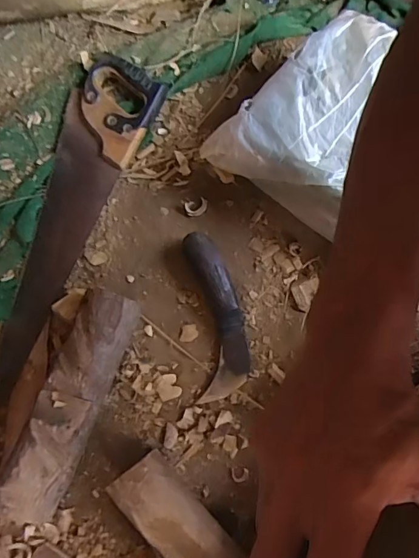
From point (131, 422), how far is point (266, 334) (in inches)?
8.11

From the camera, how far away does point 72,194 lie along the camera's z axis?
0.641m

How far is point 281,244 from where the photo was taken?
601mm

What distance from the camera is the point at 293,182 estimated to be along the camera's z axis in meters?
0.515

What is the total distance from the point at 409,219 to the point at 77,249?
50.5 cm

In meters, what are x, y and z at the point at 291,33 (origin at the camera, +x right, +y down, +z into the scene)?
(0.130, -0.375, 0.671)

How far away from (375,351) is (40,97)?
0.653 metres

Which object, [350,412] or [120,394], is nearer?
[350,412]

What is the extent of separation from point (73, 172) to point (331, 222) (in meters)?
0.367

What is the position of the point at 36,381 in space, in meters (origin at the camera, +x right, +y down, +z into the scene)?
(-0.219, 0.136, 0.590)

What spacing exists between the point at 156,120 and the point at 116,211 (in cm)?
15.2

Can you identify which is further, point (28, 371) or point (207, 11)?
point (207, 11)

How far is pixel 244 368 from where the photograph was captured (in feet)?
1.833

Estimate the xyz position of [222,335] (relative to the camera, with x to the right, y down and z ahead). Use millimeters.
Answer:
(21, 75, 564)

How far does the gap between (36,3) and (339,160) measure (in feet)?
1.681

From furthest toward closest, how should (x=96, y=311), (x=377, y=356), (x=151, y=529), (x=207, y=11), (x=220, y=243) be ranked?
(x=207, y=11) > (x=220, y=243) > (x=96, y=311) > (x=151, y=529) > (x=377, y=356)

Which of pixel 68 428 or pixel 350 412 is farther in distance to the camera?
pixel 68 428

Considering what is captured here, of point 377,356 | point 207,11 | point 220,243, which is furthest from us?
point 207,11

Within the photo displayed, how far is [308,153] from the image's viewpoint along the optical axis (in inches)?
19.67

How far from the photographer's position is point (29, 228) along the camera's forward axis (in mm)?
634

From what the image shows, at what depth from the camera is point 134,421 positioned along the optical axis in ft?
1.842

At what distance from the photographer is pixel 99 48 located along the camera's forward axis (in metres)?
0.704

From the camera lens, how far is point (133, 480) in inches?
19.20
